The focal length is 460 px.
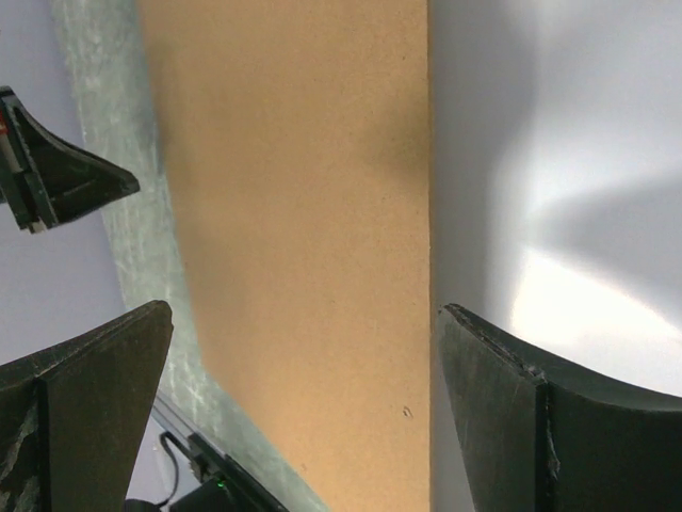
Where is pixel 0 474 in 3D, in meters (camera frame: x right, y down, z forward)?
(-0.053, 0.034, 0.069)

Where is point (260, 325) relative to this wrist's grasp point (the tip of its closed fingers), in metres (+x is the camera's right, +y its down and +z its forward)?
(-0.044, 0.031, 0.173)

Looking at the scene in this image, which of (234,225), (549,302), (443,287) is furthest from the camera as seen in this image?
(234,225)

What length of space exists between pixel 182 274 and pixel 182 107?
0.170m

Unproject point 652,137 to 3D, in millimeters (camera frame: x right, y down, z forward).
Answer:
(92, -35, 139)

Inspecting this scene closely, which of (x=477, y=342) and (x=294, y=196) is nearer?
(x=477, y=342)

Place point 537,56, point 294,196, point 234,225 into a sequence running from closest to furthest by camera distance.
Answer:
point 537,56
point 294,196
point 234,225

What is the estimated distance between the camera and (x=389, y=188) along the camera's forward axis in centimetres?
18.9

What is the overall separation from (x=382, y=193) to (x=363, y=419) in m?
0.123

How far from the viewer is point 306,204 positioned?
0.783 feet

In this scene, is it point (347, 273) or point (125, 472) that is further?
point (347, 273)

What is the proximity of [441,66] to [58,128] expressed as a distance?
0.564 m

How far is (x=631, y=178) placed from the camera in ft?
0.480

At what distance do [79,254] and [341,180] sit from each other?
53.3cm

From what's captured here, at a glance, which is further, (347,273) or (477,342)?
(347,273)

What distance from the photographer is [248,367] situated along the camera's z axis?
1.177ft

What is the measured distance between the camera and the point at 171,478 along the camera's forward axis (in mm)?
668

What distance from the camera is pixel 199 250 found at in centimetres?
38.2

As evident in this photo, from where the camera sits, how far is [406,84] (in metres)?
0.170

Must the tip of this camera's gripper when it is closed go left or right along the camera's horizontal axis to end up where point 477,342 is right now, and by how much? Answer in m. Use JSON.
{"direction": "right", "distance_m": 0.044}

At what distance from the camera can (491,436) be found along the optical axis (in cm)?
10.3

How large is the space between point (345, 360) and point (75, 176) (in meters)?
0.276

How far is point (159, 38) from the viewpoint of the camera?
0.338 meters

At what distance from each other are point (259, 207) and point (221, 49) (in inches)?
3.78

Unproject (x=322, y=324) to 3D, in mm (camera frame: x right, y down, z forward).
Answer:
(-10, 38, 254)

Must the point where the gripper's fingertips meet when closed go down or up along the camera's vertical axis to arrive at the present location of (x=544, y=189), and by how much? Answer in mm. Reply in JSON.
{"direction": "up", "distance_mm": 42}

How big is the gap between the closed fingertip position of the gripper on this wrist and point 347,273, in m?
0.078
